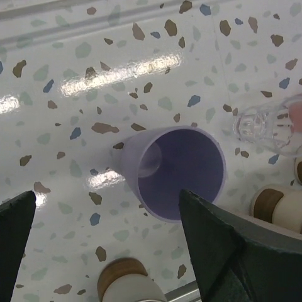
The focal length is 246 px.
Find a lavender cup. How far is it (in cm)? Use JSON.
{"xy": [177, 173], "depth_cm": 25.5}
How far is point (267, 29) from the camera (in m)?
0.310
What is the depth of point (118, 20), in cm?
27.0
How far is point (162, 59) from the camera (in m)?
0.286
